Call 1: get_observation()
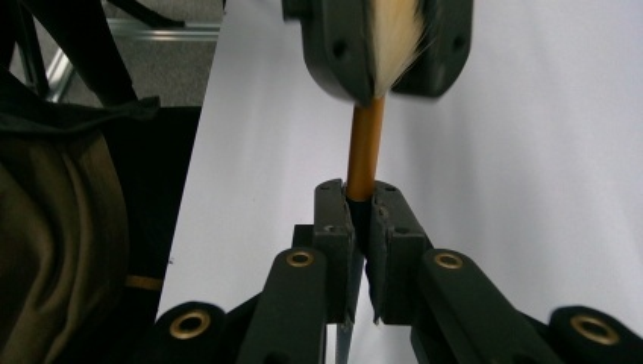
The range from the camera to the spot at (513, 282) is 6.8 inches.
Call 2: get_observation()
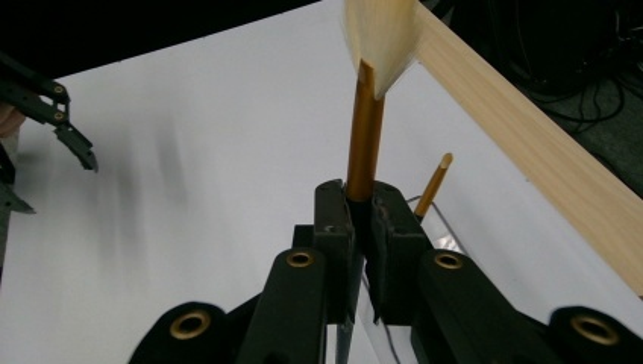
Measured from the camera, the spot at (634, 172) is 48.3 inches away.
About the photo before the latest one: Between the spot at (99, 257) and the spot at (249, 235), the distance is 6.7 inches.
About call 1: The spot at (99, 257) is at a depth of 10.8 inches.
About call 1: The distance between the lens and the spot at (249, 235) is 7.5 inches.
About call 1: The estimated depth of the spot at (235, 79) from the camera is 9.4 inches.
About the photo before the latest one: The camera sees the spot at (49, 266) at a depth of 9.7 inches.
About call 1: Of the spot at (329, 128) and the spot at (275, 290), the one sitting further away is the spot at (329, 128).
